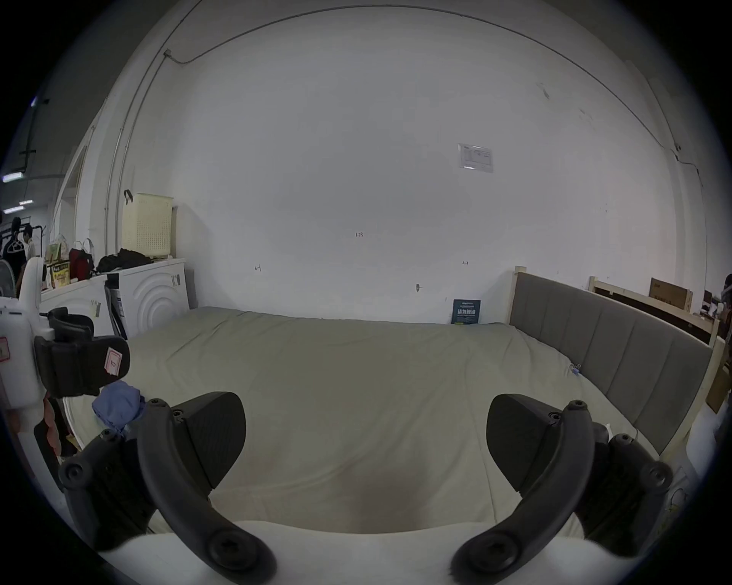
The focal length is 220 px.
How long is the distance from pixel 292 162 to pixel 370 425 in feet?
4.47

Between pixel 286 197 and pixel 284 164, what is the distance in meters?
0.22

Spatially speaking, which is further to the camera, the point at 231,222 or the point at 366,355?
the point at 231,222

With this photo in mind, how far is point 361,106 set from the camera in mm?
999

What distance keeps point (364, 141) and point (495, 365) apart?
4.250ft

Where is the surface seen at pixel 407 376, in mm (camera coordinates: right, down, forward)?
(133, 270, 657)

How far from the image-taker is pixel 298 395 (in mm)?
546

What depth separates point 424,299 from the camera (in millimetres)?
1223

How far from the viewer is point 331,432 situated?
1.407 ft

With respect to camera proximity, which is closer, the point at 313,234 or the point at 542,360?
the point at 542,360

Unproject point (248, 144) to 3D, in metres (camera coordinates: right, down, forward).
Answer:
(-0.790, -0.996, 1.095)

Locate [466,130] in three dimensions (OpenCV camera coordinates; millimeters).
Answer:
(608, -989, 978)

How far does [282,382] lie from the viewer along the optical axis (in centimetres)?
59.9

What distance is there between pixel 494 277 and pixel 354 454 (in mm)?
1197

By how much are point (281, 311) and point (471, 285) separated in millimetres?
1180

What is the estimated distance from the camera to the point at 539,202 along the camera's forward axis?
1.02 meters

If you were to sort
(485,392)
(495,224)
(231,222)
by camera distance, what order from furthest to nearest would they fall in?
(231,222), (495,224), (485,392)

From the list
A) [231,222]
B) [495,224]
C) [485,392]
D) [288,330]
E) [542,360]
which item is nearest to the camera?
[485,392]

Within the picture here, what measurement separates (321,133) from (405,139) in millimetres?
496

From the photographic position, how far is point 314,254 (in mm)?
1221

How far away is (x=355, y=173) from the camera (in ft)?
3.62

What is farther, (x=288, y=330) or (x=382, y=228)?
(x=382, y=228)

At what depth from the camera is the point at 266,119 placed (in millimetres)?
1045
